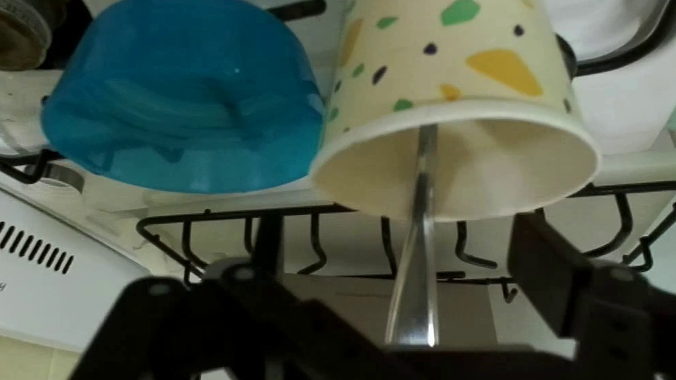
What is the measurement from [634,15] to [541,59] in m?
0.165

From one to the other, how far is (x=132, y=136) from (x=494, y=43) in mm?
175

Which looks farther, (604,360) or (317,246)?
(317,246)

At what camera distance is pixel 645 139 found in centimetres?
35.4

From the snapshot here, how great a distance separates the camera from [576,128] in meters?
0.134

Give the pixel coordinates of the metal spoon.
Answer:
(419, 272)

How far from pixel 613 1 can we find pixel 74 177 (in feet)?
1.220

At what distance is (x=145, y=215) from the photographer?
442mm

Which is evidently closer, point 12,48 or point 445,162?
point 445,162

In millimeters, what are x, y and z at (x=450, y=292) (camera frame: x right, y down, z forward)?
(107, 98, 487)

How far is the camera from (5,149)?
1.198 ft

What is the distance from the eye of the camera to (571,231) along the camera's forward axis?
0.444 m

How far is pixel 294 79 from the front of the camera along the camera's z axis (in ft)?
0.603

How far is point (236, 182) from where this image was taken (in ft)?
0.815

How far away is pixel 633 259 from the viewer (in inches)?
19.06

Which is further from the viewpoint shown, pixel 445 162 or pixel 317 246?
pixel 317 246

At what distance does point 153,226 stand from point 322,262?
0.155 metres

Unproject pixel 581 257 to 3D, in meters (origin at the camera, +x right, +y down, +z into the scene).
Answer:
(0.063, 0.018, 0.135)
